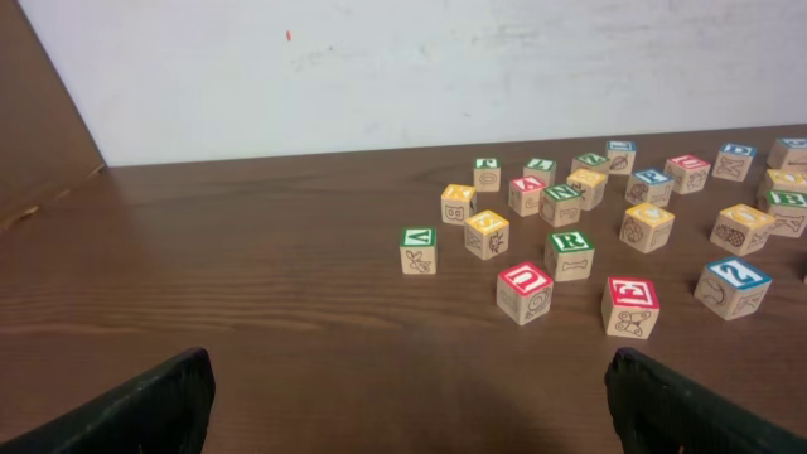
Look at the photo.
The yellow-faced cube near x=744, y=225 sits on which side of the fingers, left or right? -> right
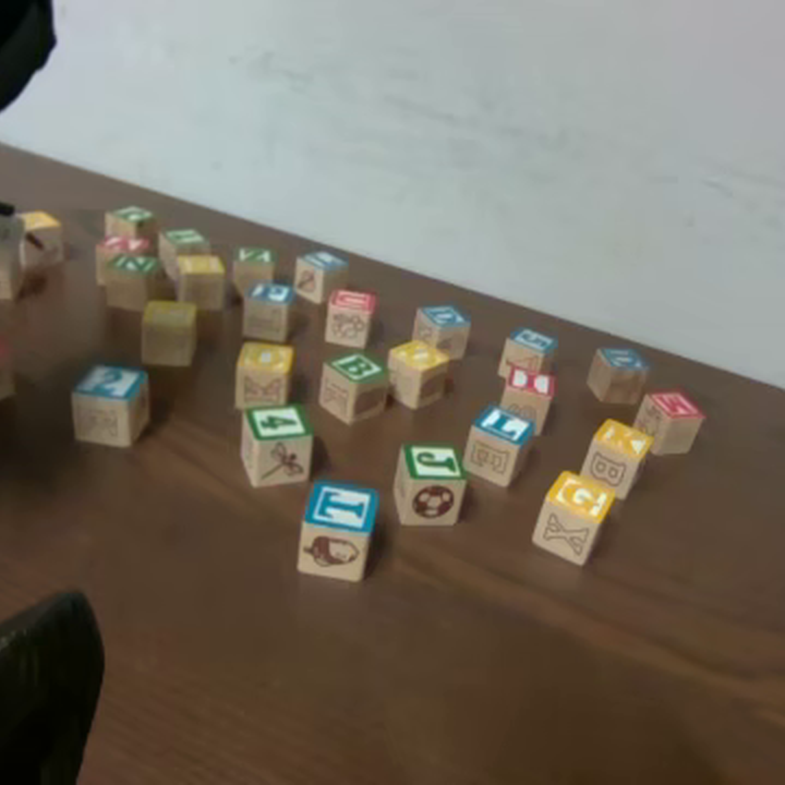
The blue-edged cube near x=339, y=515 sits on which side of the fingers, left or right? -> left
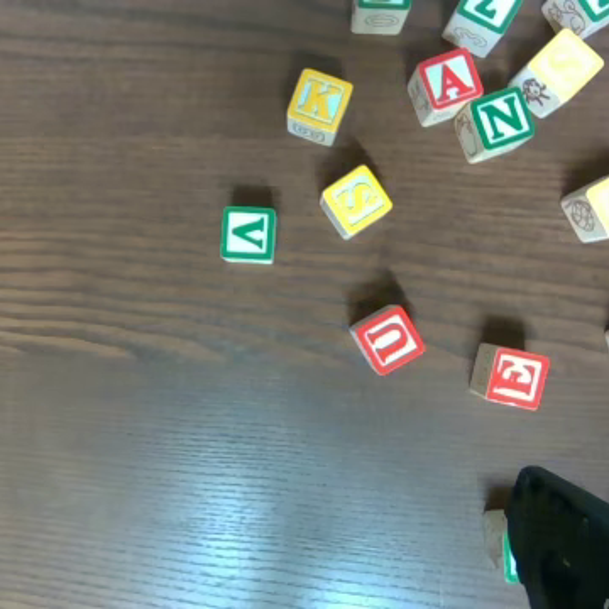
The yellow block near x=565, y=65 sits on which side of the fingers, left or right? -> right
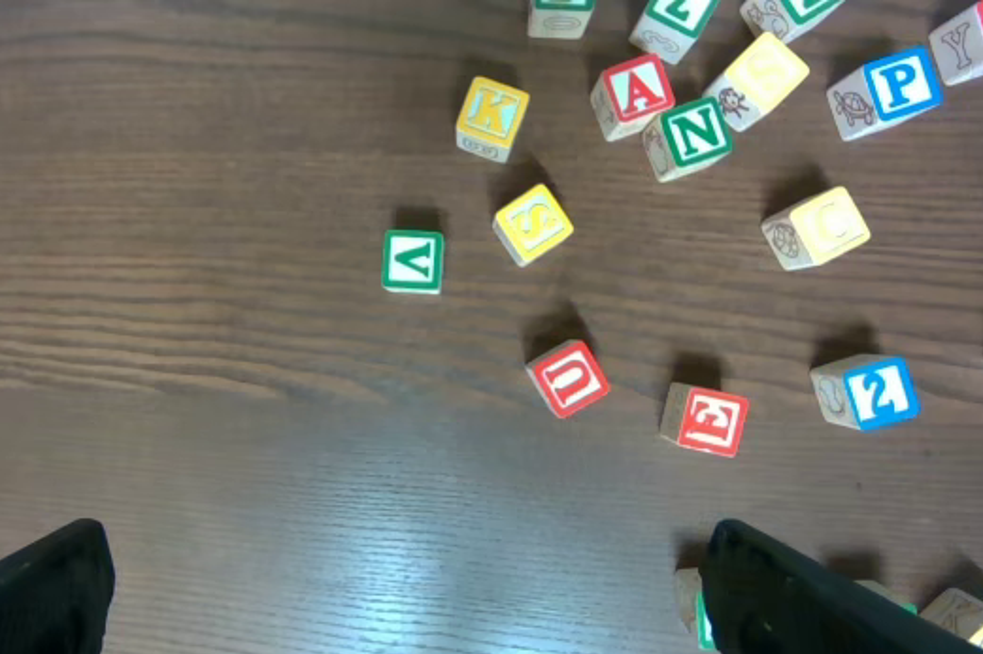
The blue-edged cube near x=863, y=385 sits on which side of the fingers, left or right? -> right
